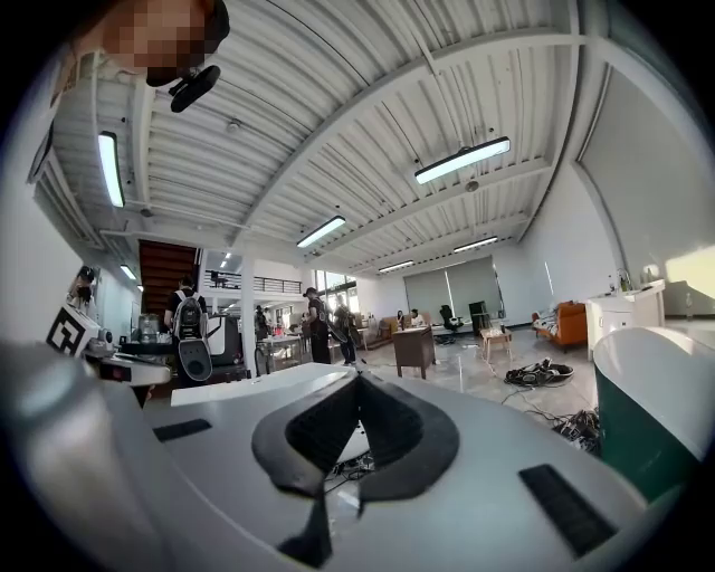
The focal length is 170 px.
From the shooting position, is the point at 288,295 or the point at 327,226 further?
the point at 288,295

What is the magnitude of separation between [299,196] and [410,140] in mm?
1720

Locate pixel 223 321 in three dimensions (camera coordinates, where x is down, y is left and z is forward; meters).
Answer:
(0.696, 2.882, 2.989)

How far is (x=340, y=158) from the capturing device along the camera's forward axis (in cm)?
178.1

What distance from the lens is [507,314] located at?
12.967 feet

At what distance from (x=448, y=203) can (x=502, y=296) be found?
10.872 feet

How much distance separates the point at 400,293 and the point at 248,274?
13.035 ft

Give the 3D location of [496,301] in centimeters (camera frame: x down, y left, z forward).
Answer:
(36.4, -390.7, 406.6)

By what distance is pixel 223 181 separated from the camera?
169.2 cm

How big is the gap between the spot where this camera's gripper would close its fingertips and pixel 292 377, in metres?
1.66

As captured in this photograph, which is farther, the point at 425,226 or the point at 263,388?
the point at 425,226

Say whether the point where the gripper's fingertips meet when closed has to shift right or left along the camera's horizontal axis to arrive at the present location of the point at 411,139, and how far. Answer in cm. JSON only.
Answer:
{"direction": "right", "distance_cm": 61.1}

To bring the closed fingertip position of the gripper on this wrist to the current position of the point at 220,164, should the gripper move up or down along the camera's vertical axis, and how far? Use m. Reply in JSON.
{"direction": "up", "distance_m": 1.570}

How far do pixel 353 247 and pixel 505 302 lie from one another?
15.270 feet

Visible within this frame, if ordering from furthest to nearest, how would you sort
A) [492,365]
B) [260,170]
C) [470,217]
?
1. [470,217]
2. [492,365]
3. [260,170]

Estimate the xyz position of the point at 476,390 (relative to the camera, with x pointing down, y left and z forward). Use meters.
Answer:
(1.219, -1.389, 1.600)

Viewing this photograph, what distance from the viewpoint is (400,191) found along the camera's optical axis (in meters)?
2.47

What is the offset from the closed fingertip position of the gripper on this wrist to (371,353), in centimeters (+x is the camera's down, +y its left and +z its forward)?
(183.5, -33.9, 459.6)

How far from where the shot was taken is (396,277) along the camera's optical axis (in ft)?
16.48

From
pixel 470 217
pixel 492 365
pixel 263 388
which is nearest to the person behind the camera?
pixel 263 388

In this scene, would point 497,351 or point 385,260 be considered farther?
point 385,260

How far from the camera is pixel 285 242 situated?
12.835ft

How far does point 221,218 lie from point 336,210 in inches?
82.04

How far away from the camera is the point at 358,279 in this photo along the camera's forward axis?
518.1 centimetres

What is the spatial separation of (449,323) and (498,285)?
1.88 metres

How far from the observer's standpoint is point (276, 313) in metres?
4.89

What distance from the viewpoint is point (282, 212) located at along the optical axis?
8.615 ft
